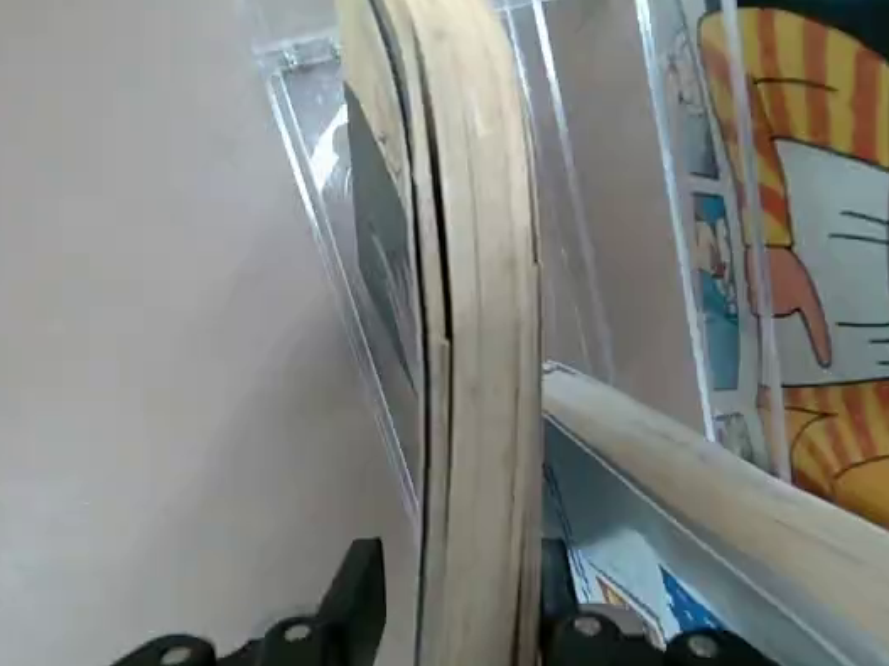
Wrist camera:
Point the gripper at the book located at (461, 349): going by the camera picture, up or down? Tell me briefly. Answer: It's up.
